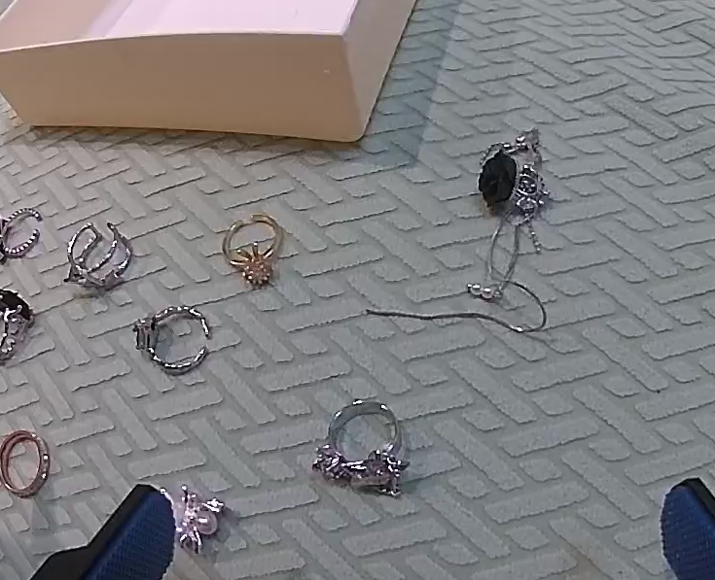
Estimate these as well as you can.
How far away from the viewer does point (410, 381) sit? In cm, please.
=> 16.5 cm
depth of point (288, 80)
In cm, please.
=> 18.2 cm
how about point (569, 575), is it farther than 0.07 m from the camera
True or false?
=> True
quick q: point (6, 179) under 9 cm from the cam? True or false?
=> False
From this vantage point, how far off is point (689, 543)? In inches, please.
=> 3.5 in
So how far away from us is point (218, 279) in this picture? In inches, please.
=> 7.5 in
